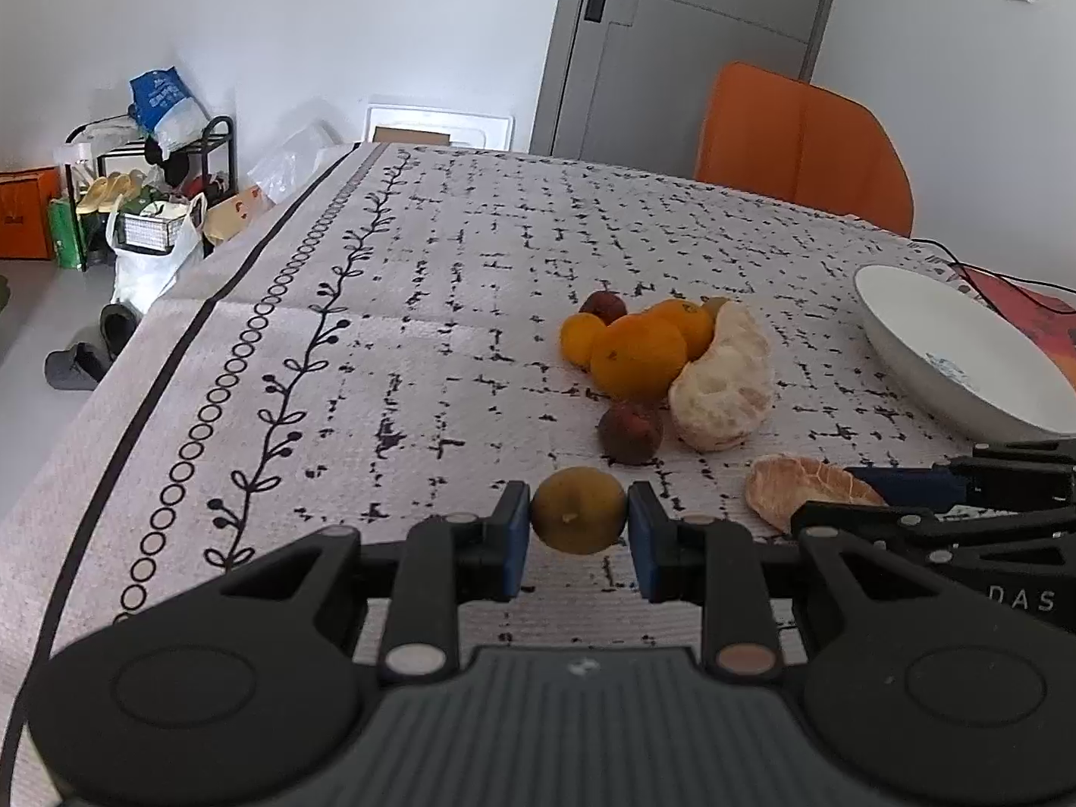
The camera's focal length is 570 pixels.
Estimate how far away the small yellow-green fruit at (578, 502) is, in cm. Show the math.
Actual size ~ 2.3 cm
Endpoints: (578, 466), (578, 555)
Size in the image = 555 - 466 = 89 px
Depth = focal length * actual size / size in the image = 570 * 2.3 / 89 = 14.7 cm
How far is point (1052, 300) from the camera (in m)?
0.717
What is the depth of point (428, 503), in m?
0.180
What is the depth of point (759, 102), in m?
0.813
